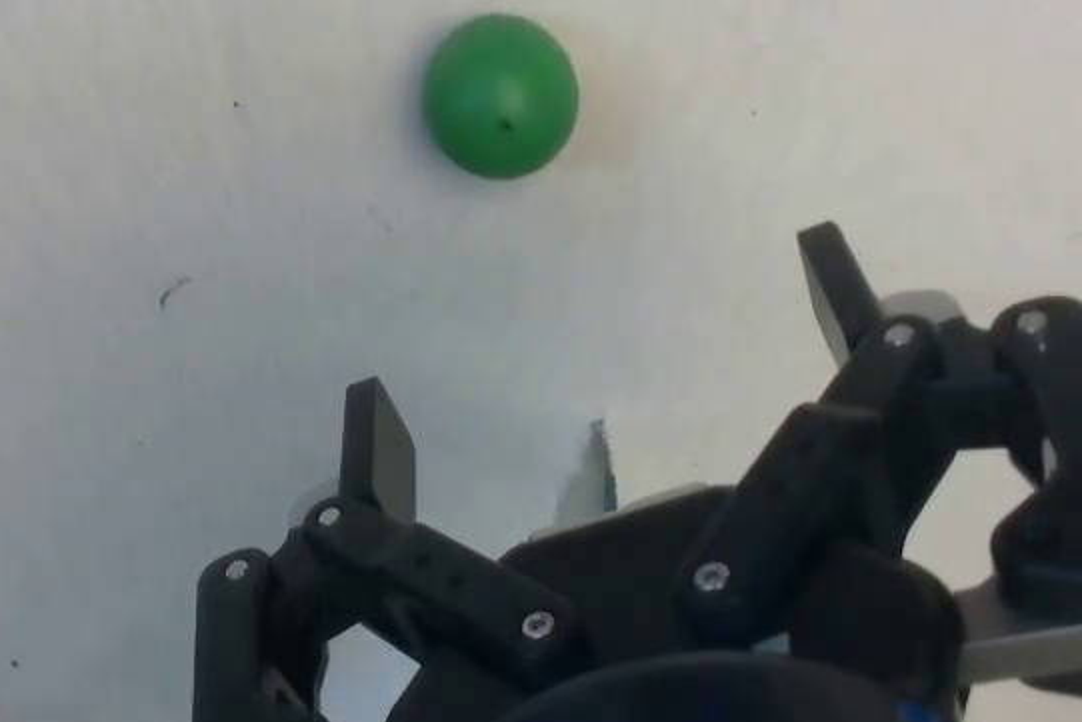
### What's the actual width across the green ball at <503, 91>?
43 millimetres.

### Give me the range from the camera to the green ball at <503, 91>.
330 millimetres.

